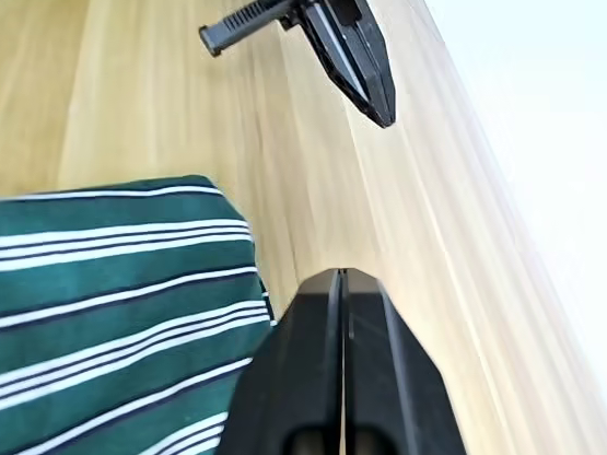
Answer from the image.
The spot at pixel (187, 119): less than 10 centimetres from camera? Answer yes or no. No
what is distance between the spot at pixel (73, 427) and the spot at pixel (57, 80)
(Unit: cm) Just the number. 19.1
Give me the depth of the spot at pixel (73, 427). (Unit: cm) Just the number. 13.9
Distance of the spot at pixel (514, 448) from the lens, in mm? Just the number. 294
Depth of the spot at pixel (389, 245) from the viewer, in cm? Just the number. 31.8
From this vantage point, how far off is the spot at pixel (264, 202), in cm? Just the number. 25.4
